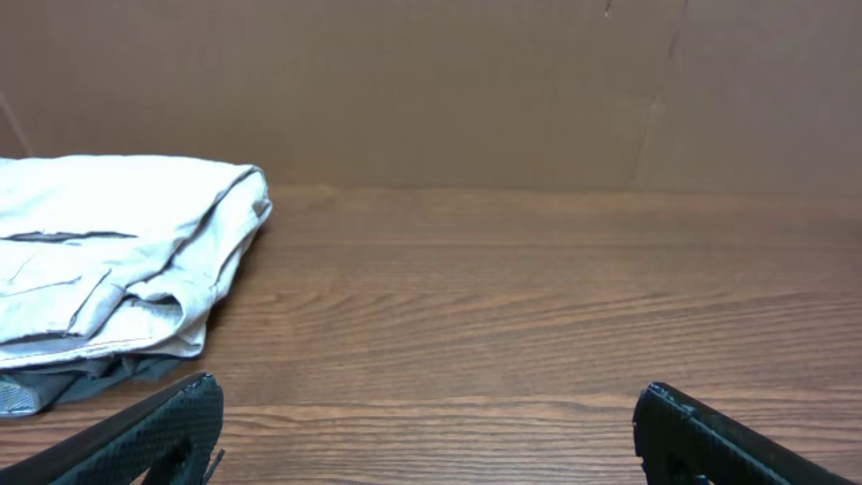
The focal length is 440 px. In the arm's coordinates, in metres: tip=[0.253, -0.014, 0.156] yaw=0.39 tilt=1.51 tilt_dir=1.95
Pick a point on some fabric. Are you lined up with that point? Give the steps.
Fabric: pixel (127, 228)
Where the gripper would land if it went straight down: below the picture
Gap right in the picture ≈ -0.240 m
Gap up in the picture ≈ 0.246 m
Picture right, in the arm's axes = (cos(yaw), sin(yaw)) = (cos(0.39), sin(0.39)) = (0.925, 0.380)
Picture up, in the arm's axes = (-sin(yaw), cos(yaw)) = (-0.380, 0.925)
Move = gap right * picture right + gap up * picture up = -0.240 * (0.925, 0.380) + 0.246 * (-0.380, 0.925) = (-0.315, 0.136) m
Goal = tip + move = (0.253, -0.014) + (-0.315, 0.136) = (-0.062, 0.122) m
Distance to move = sqrt((-0.315)^2 + 0.136^2) = 0.343 m
Lined up (within 0.02 m)? 0.343 >= 0.02, so no
